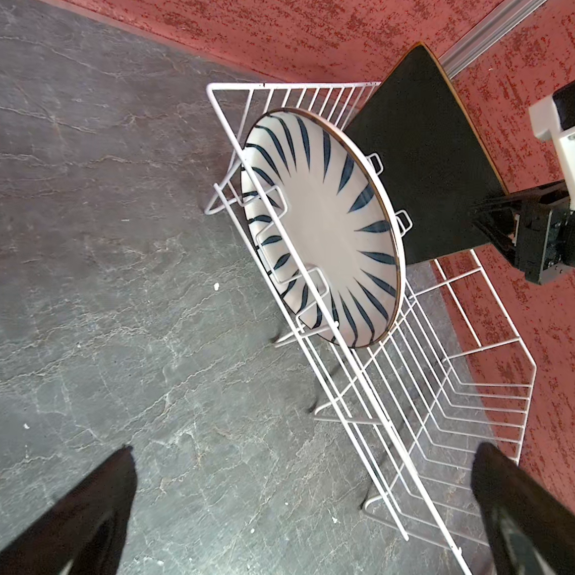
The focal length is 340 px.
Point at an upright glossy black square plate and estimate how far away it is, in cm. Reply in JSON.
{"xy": [415, 153], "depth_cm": 38.6}
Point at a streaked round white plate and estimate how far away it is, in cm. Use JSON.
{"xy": [322, 221], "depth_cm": 28.3}
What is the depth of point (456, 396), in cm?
54.8
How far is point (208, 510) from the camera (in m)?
0.270
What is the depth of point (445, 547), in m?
0.417
